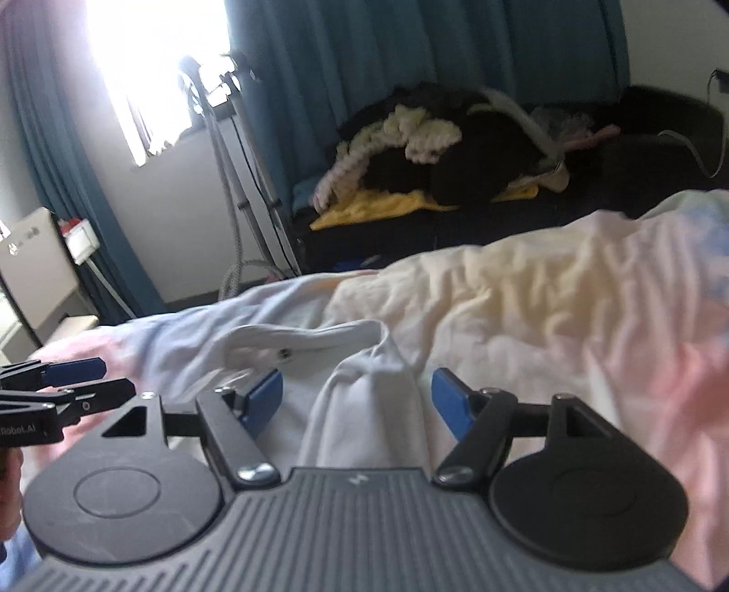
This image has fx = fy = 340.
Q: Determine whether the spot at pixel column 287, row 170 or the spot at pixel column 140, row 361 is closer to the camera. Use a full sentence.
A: Of the spot at pixel column 287, row 170 and the spot at pixel column 140, row 361, the shallower in depth is the spot at pixel column 140, row 361.
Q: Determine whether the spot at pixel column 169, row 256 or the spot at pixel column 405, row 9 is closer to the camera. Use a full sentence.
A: Of the spot at pixel column 169, row 256 and the spot at pixel column 405, row 9, the shallower in depth is the spot at pixel column 405, row 9.
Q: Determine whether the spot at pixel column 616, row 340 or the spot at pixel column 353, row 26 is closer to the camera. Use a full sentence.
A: Of the spot at pixel column 616, row 340 and the spot at pixel column 353, row 26, the shallower in depth is the spot at pixel column 616, row 340.
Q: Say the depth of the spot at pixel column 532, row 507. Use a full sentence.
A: Seen from the camera, the spot at pixel column 532, row 507 lies at a depth of 0.043 meters.
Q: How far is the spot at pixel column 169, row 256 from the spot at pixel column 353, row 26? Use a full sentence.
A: The 3D distance between the spot at pixel column 169, row 256 and the spot at pixel column 353, row 26 comes to 1.393 meters.
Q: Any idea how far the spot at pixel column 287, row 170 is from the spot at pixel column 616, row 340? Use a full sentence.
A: As the crow flies, the spot at pixel column 287, row 170 to the spot at pixel column 616, row 340 is 1.241 meters.
